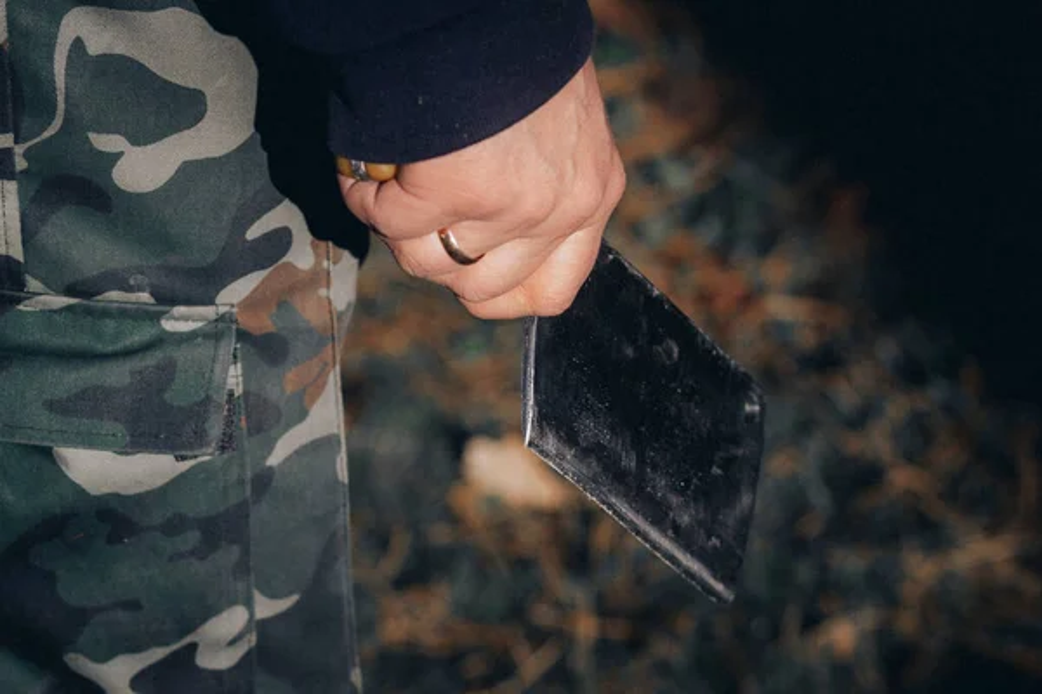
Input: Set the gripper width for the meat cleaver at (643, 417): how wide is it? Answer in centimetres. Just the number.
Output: 7.9
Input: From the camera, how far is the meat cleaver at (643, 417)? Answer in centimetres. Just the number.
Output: 56.2
